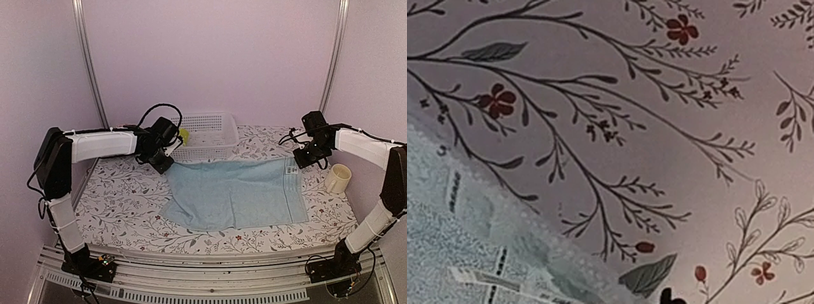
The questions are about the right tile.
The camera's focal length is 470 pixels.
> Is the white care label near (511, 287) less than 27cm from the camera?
Yes
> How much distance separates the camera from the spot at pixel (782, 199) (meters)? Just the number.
0.222
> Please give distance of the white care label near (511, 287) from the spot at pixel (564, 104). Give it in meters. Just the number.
0.088
